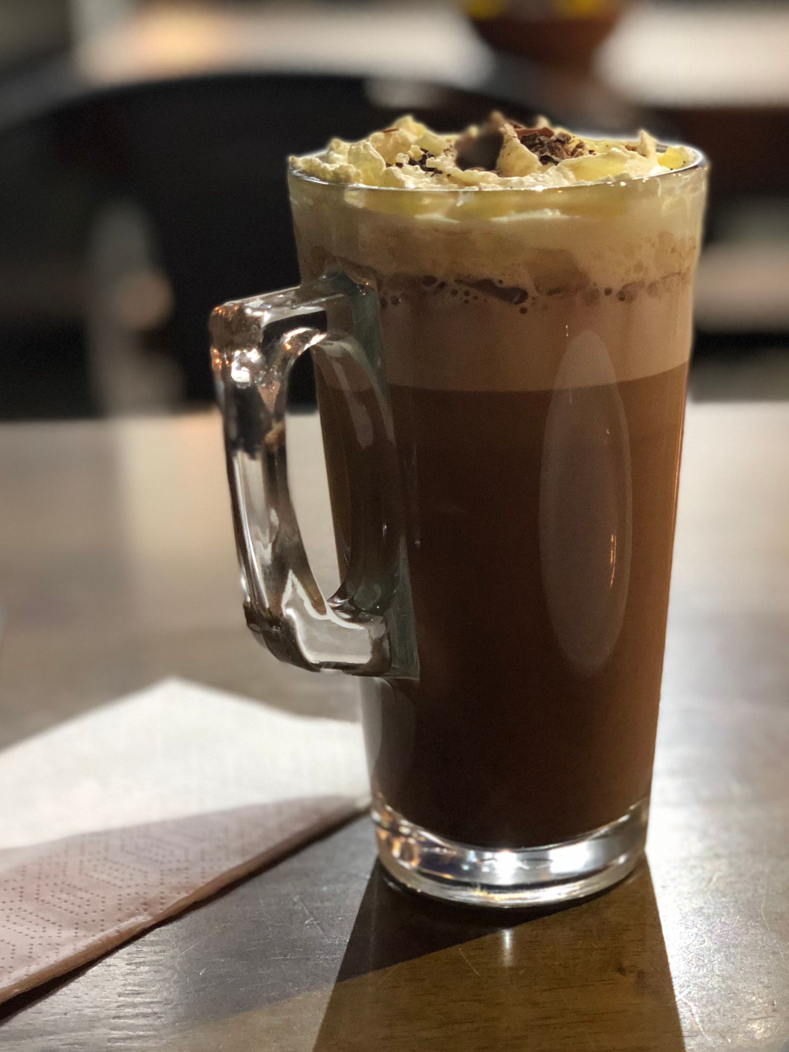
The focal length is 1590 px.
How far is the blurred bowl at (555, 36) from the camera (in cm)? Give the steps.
Endpoints: (471, 23), (618, 18)
True size ≈ 23.3 cm
Apparent size = √((618 − 471)² + (23 − 18)²) = 147 px
Depth = focal length × true size / apparent size = 1590 × 23.3 / 147 = 252.0 cm
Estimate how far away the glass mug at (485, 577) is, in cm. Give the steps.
Endpoints: (462, 188), (400, 885)
True size ≈ 23.1 cm
Apparent size = √((462 − 400)² + (885 − 188)²) = 700 px
Depth = focal length × true size / apparent size = 1590 × 23.1 / 700 = 52.5 cm
